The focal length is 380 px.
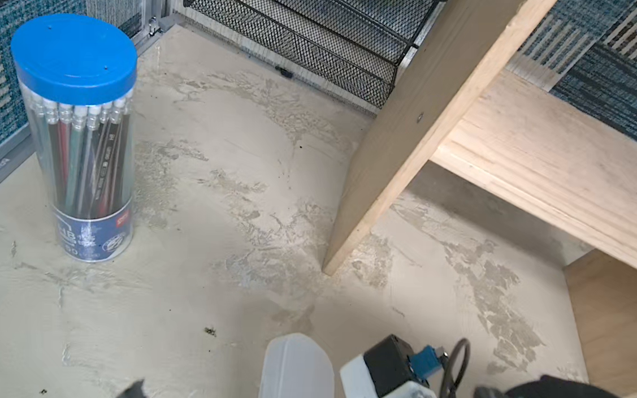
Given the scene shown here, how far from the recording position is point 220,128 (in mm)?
521

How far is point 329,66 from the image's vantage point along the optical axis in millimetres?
647

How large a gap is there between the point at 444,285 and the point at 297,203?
219mm

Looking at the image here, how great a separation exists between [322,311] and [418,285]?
0.142m

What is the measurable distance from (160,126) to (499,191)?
15.76 inches

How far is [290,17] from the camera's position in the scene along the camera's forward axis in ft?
1.998

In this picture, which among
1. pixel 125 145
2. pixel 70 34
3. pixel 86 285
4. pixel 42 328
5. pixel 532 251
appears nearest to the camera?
pixel 70 34

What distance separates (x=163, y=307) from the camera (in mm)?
360

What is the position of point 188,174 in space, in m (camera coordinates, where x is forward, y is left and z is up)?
(0.456, 0.157, 0.027)

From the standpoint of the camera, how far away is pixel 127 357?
32.7 cm

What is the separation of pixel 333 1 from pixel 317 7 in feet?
0.091

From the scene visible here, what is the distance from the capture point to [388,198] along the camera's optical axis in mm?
344

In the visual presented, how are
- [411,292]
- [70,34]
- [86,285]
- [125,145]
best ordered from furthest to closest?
[411,292]
[86,285]
[125,145]
[70,34]

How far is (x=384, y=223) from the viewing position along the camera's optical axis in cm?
52.9

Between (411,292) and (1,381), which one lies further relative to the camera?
(411,292)

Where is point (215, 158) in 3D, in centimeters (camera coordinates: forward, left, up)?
(48.7, 13.3, 4.9)

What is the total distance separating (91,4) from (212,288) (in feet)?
1.244

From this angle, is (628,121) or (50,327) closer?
(50,327)

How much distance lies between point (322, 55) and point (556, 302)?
511 millimetres

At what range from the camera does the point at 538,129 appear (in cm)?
37.1

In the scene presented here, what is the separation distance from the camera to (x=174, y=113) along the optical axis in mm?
506

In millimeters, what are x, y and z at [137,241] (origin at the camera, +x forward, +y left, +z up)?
(388, 185, -41)

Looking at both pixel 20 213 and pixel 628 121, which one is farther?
pixel 628 121
